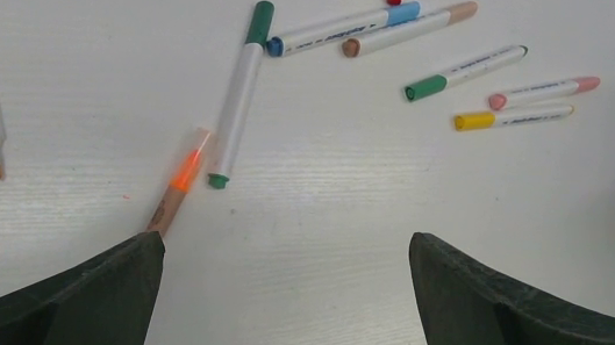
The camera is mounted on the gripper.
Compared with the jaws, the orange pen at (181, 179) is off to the left.
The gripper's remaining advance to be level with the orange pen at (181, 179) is 8.9 centimetres.
